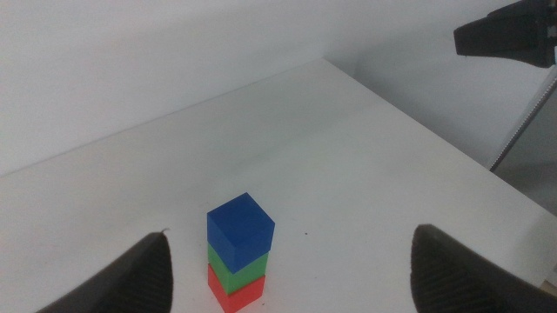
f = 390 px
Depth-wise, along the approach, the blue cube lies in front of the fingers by 23.8 cm.
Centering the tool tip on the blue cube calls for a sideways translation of 4.2 cm left.
